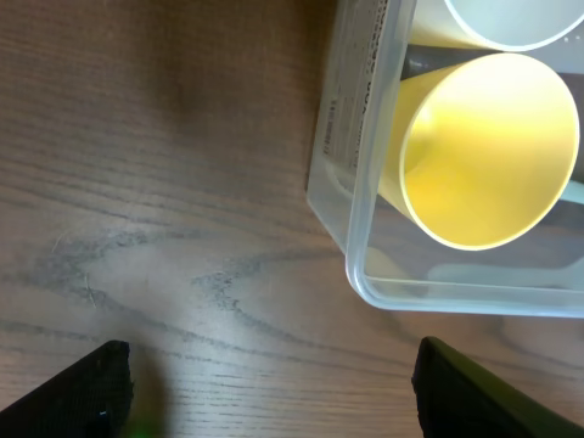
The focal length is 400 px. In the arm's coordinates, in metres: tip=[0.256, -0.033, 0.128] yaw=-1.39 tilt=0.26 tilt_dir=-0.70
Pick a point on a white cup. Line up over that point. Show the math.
White cup: at (500, 24)
Where the gripper would land: (213, 207)
Offset right in the picture ≈ 0.097 m
Offset up in the picture ≈ 0.088 m
Picture right, in the arm's axes = (cos(yaw), sin(yaw)) = (cos(-1.39), sin(-1.39)) = (0.180, -0.984)
Picture up, in the arm's axes = (-sin(yaw), cos(yaw)) = (0.984, 0.180)
Move = offset right × picture right + offset up × picture up = 0.097 × (0.180, -0.984) + 0.088 × (0.984, 0.180) = (0.104, -0.080) m
Target = tip + move = (0.256, -0.033) + (0.104, -0.080) = (0.360, -0.113) m
Distance to move = √(0.104² + (-0.080)²) = 0.131 m
Already lined up (within 0.02 m)? 0.131 ≥ 0.02, so no
